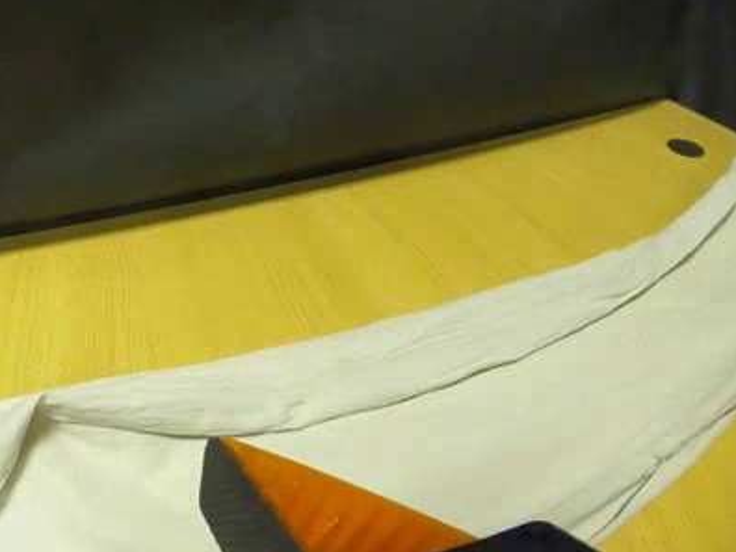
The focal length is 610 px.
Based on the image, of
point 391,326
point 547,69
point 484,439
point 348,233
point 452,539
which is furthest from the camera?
point 547,69

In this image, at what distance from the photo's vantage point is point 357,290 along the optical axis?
17.62 inches

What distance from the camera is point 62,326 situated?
1.292 feet

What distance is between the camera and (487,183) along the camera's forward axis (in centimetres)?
60.0

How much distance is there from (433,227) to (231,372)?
245mm

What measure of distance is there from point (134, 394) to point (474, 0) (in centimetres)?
52.1

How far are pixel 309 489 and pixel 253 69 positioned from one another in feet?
1.444

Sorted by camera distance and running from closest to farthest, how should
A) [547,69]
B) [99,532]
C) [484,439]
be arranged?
[99,532]
[484,439]
[547,69]

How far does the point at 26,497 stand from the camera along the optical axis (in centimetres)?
25.2

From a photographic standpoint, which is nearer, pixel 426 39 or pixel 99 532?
pixel 99 532

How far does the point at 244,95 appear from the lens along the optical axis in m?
0.490

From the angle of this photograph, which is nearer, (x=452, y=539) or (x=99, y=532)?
(x=452, y=539)

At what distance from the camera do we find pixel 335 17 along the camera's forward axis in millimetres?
489

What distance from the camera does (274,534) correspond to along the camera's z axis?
10.8 centimetres

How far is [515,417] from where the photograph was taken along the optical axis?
1.074ft

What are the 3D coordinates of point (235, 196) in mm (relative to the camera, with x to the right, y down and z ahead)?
(-130, -89, 568)

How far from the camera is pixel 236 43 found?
0.457 meters

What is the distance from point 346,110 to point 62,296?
1.058ft

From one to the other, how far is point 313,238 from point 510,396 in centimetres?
24.3

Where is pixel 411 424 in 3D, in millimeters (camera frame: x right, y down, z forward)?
(31, 90, 325)

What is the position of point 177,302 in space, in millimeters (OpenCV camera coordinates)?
(-141, 23, 428)

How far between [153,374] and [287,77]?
31.4cm

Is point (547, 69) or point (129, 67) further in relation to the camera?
point (547, 69)
